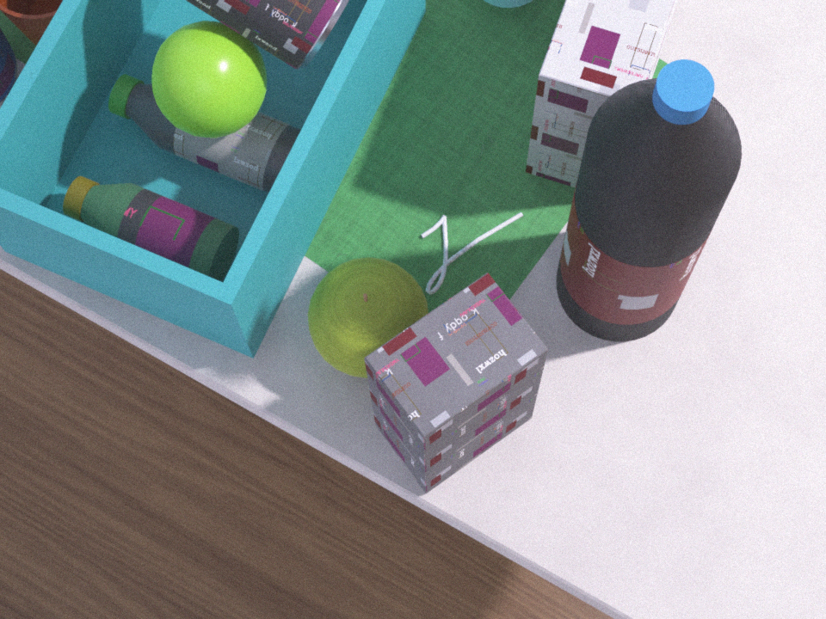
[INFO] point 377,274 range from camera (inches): 39.4
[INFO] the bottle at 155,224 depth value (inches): 40.9
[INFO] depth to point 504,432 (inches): 40.3
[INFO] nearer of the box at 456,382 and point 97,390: box at 456,382
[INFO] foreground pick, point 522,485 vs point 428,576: point 522,485
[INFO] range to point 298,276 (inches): 42.5
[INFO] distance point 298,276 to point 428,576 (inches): 33.7
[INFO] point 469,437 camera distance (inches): 37.6
